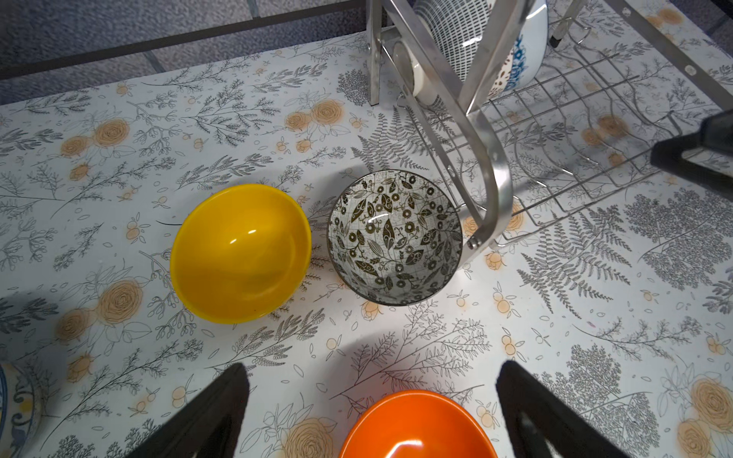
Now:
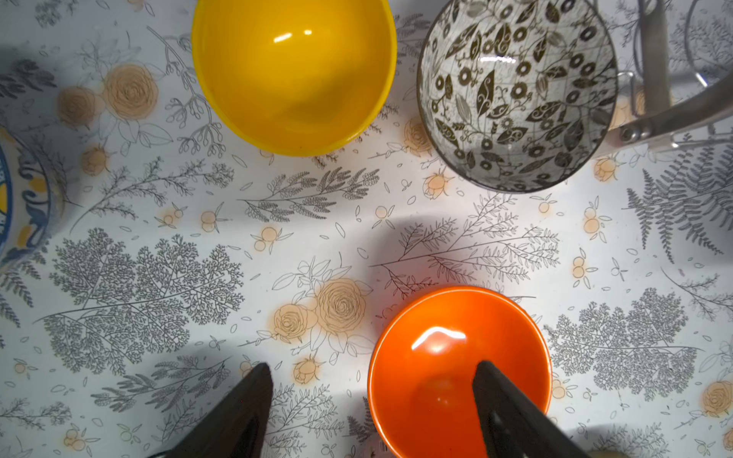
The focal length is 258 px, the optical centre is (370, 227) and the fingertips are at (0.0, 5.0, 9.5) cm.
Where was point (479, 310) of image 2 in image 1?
[423, 413]
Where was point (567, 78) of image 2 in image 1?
[433, 215]
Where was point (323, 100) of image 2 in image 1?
[270, 269]
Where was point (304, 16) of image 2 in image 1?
[249, 221]
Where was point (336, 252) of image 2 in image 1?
[297, 393]
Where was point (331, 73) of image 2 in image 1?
[273, 250]
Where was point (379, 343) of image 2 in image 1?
out of view
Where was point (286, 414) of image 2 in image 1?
out of view
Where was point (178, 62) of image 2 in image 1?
[160, 269]
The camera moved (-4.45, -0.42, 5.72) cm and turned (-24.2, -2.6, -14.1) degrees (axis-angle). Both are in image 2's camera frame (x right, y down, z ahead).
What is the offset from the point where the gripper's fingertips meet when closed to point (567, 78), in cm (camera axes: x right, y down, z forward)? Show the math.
Match in image 1: (433, 215)
Lens distortion: small
With the camera's turn undone = (433, 215) rotated by (24.2, 2.6, 14.1) degrees = (469, 117)
Disparity in x = 469 − 567 = -98 px
Pixels from centre = 469 − 370 = 99 px
Depth = (focal length × move right − pixels from centre × move ahead) / disparity = (258 × (-4.45) − 99 × 5.72) / (-98) = (-1148.1 − 566.28) / (-98) = -1714.38 / (-98) = 17.5 cm
Right of the camera ≈ 13.4 cm
Down from the camera ≈ -9.5 cm
Offset = (right, down, depth) − fingertips = (13.4, -9.5, 17.5) − (0.0, 5.0, 9.5) = (13.4, -14.5, 8.0) cm
If I closed now, would that point be between the fingertips? no
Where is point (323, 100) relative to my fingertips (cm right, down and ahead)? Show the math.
Match in image 1: (270, 269)
Lens distortion: small
With the camera's turn undone = (270, 269) rotated by (24.2, 2.6, 14.1) degrees = (286, 134)
Disparity in x = 286 − 323 = -37 px
Pixels from centre = 286 − 370 = -84 px
Depth = (focal length × move right − pixels from centre × move ahead) / disparity = (258 × (-4.45) − (-84) × 5.72) / (-37) = (-1148.1 − (-480.48)) / (-37) = -667.62 / (-37) = 18.0 cm
Right of the camera ≈ -3.3 cm
Down from the camera ≈ -8.3 cm
Offset = (right, down, depth) − fingertips = (-3.3, -8.3, 18.0) − (0.0, 5.0, 9.5) = (-3.3, -13.3, 8.5) cm
If I closed now, would that point be between the fingertips? no
